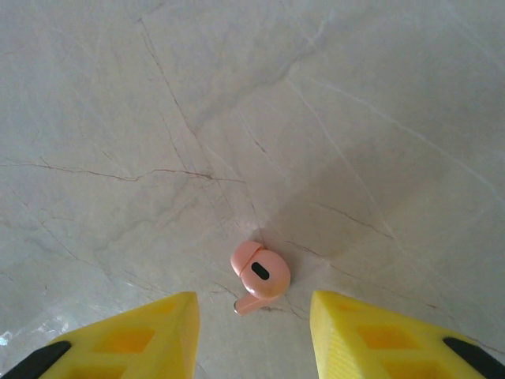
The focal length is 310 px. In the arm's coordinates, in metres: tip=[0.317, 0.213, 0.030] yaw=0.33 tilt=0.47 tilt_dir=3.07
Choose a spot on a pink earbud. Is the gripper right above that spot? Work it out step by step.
Pink earbud: pixel (263, 272)
Spot straight below the gripper: (266, 289)
Error right in the image ~ -0.002 m
Error up in the image ~ 0.005 m
Image right, in the arm's axes = (cos(yaw), sin(yaw)) = (cos(0.33), sin(0.33)) = (0.946, 0.324)
Image up, in the arm's axes = (-sin(yaw), cos(yaw)) = (-0.324, 0.946)
Move = error right * image right + error up * image up = -0.002 * (0.946, 0.324) + 0.005 * (-0.324, 0.946) = (-0.004, 0.004) m
Goal = tip + move = (0.317, 0.213) + (-0.004, 0.004) = (0.313, 0.217) m
Length of the move = sqrt((-0.004)**2 + 0.004**2) = 0.006 m
Lined up (within 0.02 m)? 0.006 < 0.02, so yes
